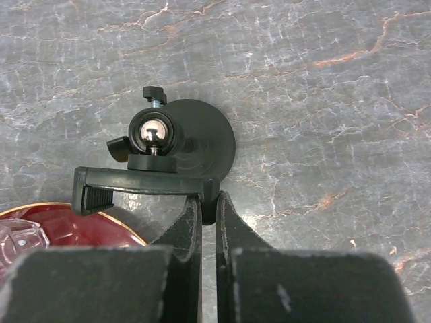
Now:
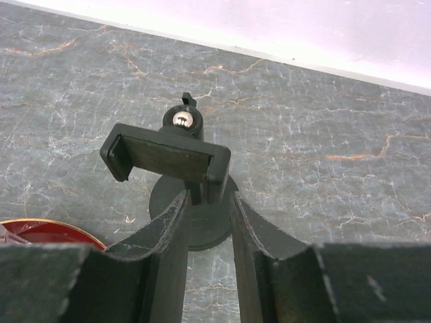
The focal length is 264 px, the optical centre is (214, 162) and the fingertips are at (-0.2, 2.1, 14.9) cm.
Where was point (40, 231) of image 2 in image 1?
[41, 210]
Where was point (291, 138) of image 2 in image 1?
[272, 49]
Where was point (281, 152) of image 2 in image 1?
[264, 69]
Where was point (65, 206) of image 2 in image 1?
[54, 181]
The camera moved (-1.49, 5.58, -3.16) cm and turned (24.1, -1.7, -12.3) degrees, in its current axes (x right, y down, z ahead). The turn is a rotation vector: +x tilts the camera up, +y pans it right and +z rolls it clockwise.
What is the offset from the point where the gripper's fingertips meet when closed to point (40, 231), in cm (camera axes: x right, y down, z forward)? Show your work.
Same point in image 1: (41, 210)
Lens distortion: small
With the camera's turn undone = (41, 210) rotated by (-24.1, 1.7, 12.3) degrees = (7, 293)
Disparity in y = 293 - 231 = 62 px
Pixels from centre = 293 - 162 = 131 px
Depth = (focal length * move down - pixels from centre * move ahead) / disparity = (264 * 5.58 - 131 * (-3.16)) / 62 = (1473.12 - (-413.96)) / 62 = 1887.08 / 62 = 30.4 cm
Right of the camera ≈ -20.4 cm
Down from the camera ≈ 8.1 cm
From the fingertips = (right, down, depth) - fingertips = (-20.4, 8.1, 30.4) - (-0.2, 2.1, 14.9) = (-20.2, 6.0, 15.5) cm
Between the fingers? no
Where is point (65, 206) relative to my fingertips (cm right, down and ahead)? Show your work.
Same point in image 1: (54, 181)
Lens distortion: small
With the camera's turn undone = (54, 181) rotated by (-24.1, 1.7, 12.3) degrees = (37, 262)
Disparity in y = 262 - 206 = 56 px
Pixels from centre = 262 - 162 = 100 px
Depth = (focal length * move down - pixels from centre * move ahead) / disparity = (264 * 5.58 - 100 * (-3.16)) / 56 = (1473.12 - (-316)) / 56 = 1789.12 / 56 = 31.9 cm
Right of the camera ≈ -18.1 cm
Down from the camera ≈ 5.5 cm
From the fingertips = (right, down, depth) - fingertips = (-18.1, 5.5, 31.9) - (-0.2, 2.1, 14.9) = (-17.9, 3.4, 17.0) cm
Between the fingers? no
